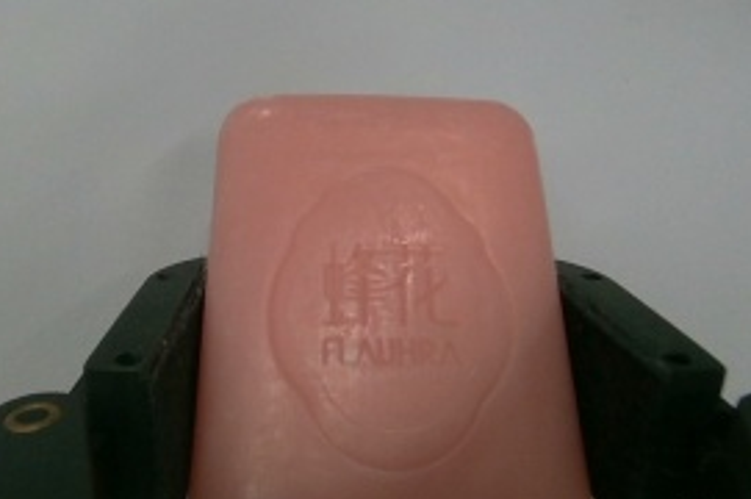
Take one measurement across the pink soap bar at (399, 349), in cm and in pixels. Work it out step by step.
Physical size ≈ 4.8 cm
Opposite edges: (203, 349), (563, 349)
Size in the image = 563 - 203 = 360 px
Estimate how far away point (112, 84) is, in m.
0.131
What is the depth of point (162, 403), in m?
0.070
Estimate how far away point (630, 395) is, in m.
0.071
